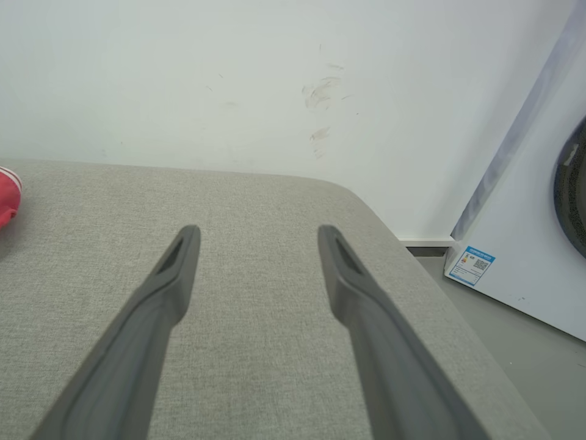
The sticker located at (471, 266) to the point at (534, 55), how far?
52.0 centimeters
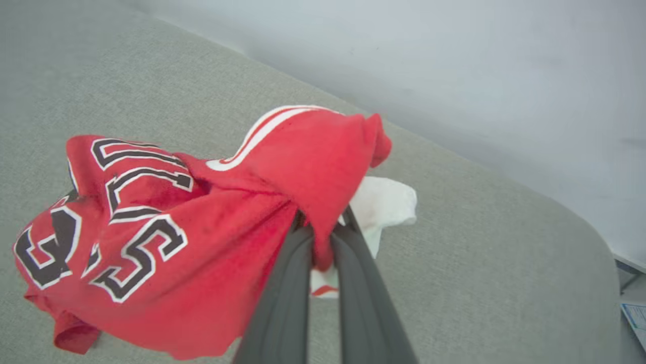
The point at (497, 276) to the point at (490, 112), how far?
28.9 centimeters
